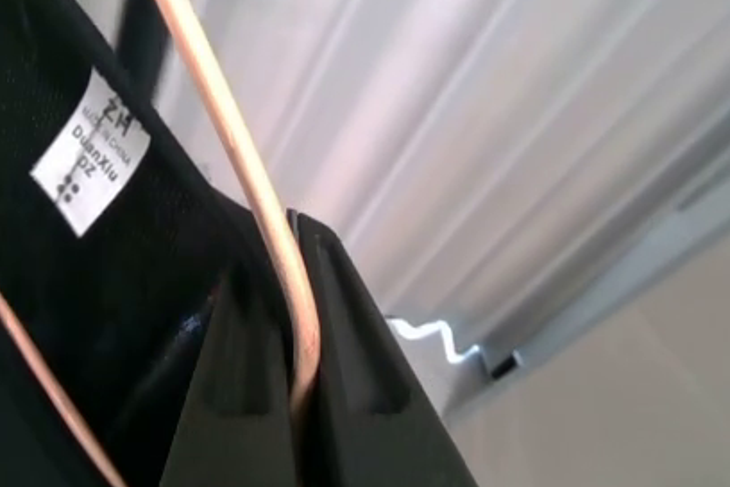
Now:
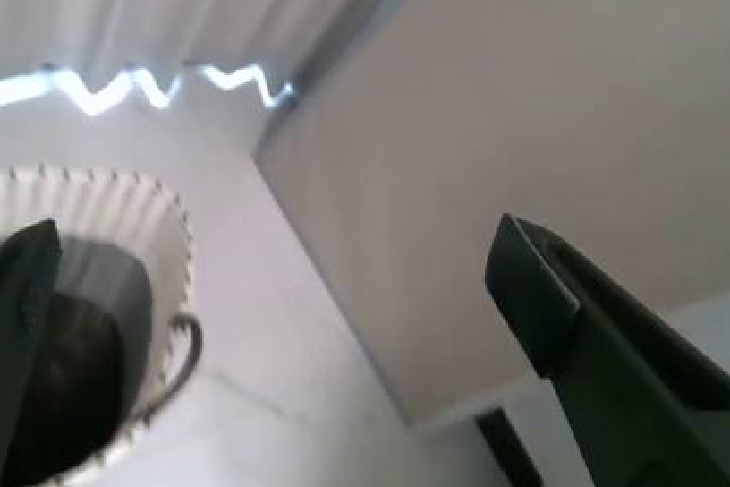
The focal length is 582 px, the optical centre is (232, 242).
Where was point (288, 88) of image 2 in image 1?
[476, 348]
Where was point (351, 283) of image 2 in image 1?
out of view
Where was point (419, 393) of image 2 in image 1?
out of view
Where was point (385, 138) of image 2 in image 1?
[609, 437]
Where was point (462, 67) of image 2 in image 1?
[715, 379]
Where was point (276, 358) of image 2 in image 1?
out of view
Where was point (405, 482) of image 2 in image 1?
out of view
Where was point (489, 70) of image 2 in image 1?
out of view
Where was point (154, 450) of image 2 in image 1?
out of view
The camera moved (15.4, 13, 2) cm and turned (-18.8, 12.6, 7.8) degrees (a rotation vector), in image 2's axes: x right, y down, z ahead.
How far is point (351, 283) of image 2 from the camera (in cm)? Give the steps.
Same point in image 1: out of view, so can't triangulate
Depth by eye ≈ 146.0 cm
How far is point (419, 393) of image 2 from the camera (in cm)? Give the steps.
Same point in image 1: out of view, so can't triangulate
Depth by eye ≈ 135.7 cm
